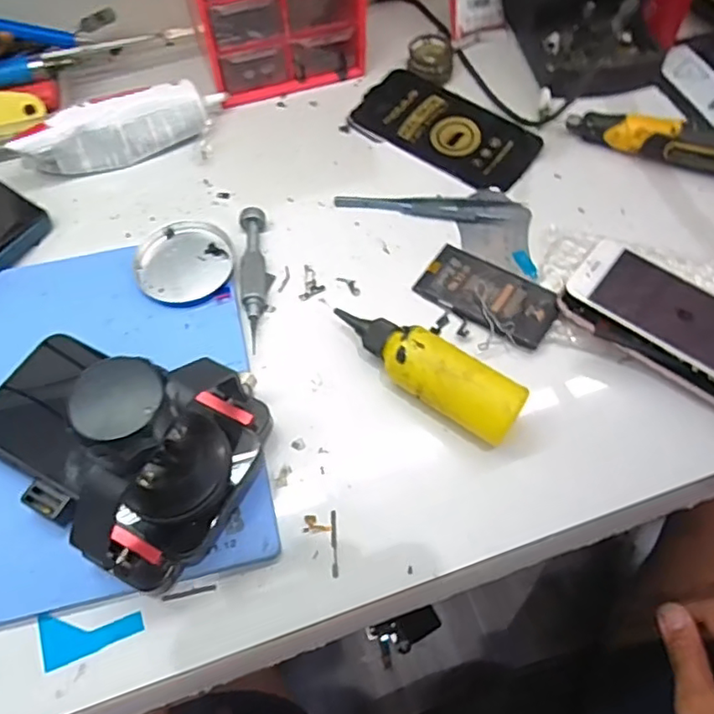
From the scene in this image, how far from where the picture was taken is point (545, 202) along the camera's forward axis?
1.417ft

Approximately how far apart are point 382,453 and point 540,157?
26.3cm

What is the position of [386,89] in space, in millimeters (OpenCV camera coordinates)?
(24, -219, 489)

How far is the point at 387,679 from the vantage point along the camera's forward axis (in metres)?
0.95

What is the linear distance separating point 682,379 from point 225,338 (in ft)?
0.88

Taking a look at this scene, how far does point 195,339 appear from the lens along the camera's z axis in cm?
36.8

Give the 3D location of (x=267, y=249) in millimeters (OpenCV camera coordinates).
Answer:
(-61, -74, 411)

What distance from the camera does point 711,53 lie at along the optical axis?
1.682 ft

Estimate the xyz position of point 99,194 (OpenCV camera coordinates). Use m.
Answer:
(-0.189, -0.119, 0.438)

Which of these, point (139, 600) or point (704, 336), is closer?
point (139, 600)

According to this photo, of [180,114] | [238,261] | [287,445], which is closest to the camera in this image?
[287,445]

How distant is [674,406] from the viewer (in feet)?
1.14

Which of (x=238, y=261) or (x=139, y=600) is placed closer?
(x=139, y=600)

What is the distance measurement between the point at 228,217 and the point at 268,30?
156 millimetres

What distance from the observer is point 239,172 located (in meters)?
0.45

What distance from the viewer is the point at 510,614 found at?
3.268 ft

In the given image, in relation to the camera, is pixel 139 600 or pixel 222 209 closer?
pixel 139 600

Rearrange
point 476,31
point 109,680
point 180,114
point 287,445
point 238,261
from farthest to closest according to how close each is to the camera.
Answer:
1. point 476,31
2. point 180,114
3. point 238,261
4. point 287,445
5. point 109,680

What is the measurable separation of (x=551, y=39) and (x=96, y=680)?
55.1 cm

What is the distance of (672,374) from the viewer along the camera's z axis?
1.130 feet

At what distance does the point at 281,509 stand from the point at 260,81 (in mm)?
361

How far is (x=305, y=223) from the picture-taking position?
1.390 ft
